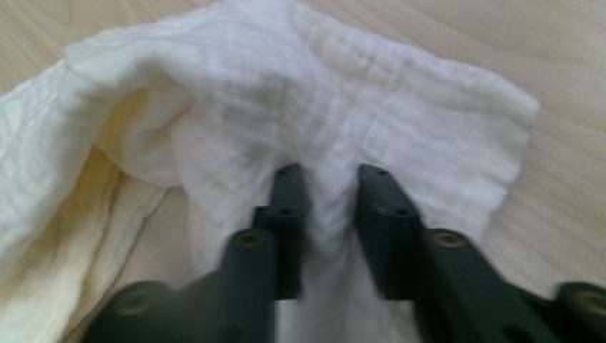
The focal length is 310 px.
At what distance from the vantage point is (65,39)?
0.543ft

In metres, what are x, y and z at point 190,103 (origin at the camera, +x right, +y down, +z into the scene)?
(-0.038, -0.023, 0.105)

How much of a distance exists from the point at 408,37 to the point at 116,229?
0.140 metres

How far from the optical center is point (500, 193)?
0.094m

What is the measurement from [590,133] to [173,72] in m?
0.142

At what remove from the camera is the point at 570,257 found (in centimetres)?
9.9

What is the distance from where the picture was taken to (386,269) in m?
0.070

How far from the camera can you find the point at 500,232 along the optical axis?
0.104 meters

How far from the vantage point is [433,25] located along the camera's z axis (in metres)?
0.130

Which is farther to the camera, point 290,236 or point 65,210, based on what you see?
point 65,210

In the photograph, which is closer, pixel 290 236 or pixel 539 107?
pixel 290 236

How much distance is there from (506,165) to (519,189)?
0.020m

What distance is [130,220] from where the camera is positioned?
4.64 inches

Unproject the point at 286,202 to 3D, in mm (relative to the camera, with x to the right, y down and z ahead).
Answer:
(-4, 8, 77)

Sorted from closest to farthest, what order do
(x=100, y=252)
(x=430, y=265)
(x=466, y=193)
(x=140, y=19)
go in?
1. (x=430, y=265)
2. (x=466, y=193)
3. (x=100, y=252)
4. (x=140, y=19)

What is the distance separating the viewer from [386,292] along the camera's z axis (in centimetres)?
7.1

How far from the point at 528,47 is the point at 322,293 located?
0.398 feet

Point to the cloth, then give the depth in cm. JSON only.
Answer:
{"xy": [308, 129], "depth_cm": 10.1}
